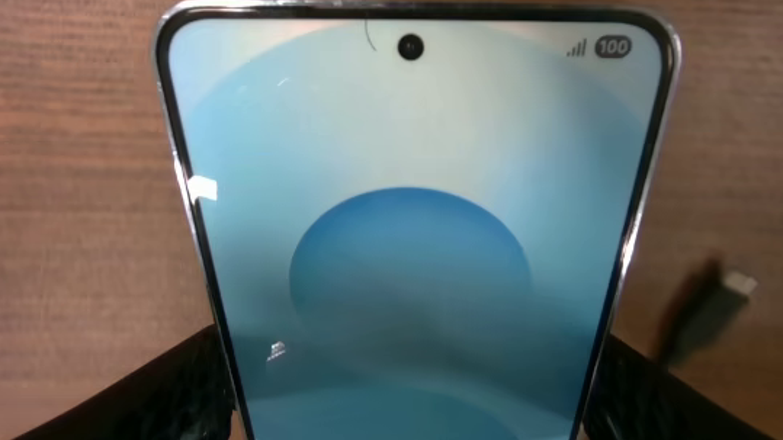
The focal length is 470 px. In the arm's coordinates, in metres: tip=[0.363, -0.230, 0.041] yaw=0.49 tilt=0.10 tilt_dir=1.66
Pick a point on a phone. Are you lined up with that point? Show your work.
Phone: at (414, 140)
Where the gripper would land: (408, 352)
Gap right in the picture ≈ 0.000 m
Gap up in the picture ≈ 0.047 m
Picture right, in the arm's axes = (cos(yaw), sin(yaw)) = (cos(0.49), sin(0.49)) = (0.882, 0.471)
Picture up, in the arm's axes = (-sin(yaw), cos(yaw)) = (-0.471, 0.882)
Move = gap right * picture right + gap up * picture up = 0.000 * (0.882, 0.471) + 0.047 * (-0.471, 0.882) = (-0.022, 0.041) m
Target = tip + move = (0.363, -0.230) + (-0.022, 0.041) = (0.341, -0.189) m
Length of the move = sqrt((-0.022)^2 + 0.041^2) = 0.047 m
Lined up (within 0.02 m)? 0.047 >= 0.02, so no
